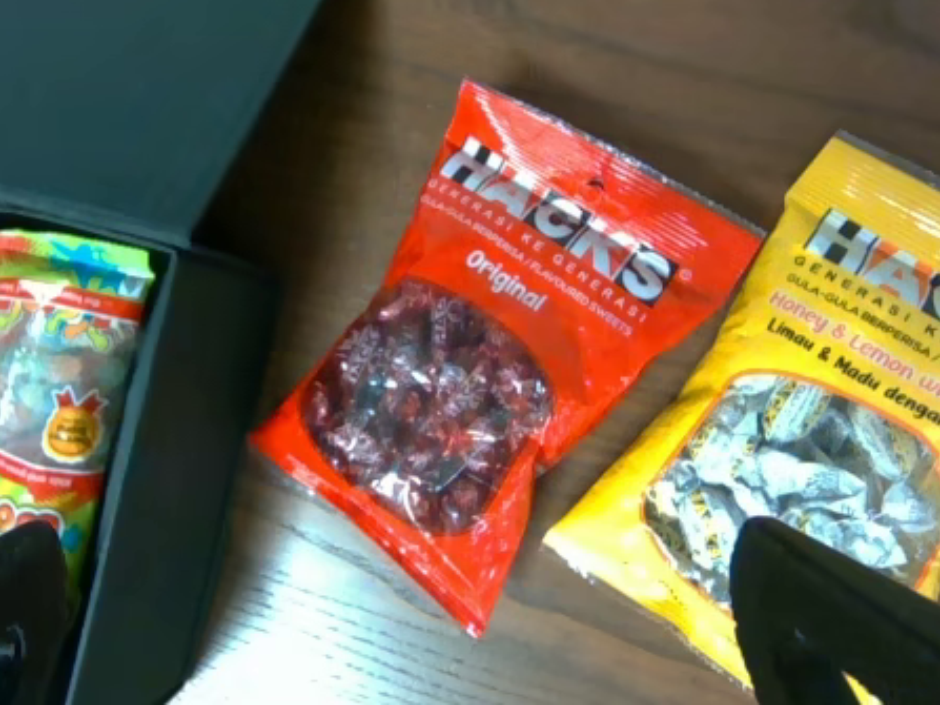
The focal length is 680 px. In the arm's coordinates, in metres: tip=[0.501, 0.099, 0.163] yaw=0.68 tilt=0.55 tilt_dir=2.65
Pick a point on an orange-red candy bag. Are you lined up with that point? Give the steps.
Orange-red candy bag: at (568, 262)
Where the gripper would land: (486, 456)
Error right in the picture ≈ 0.027 m
Error up in the picture ≈ 0.065 m
Picture right, in the arm's axes = (cos(yaw), sin(yaw)) = (cos(0.68), sin(0.68)) = (0.778, 0.629)
Picture up, in the arm's axes = (-sin(yaw), cos(yaw)) = (-0.629, 0.778)
Move = error right × picture right + error up × picture up = 0.027 × (0.778, 0.629) + 0.065 × (-0.629, 0.778) = (-0.020, 0.068) m
Goal = tip + move = (0.501, 0.099) + (-0.020, 0.068) = (0.481, 0.167) m
Distance to move = √((-0.020)² + 0.068²) = 0.071 m
Lined up (within 0.02 m)? 0.071 ≥ 0.02, so no
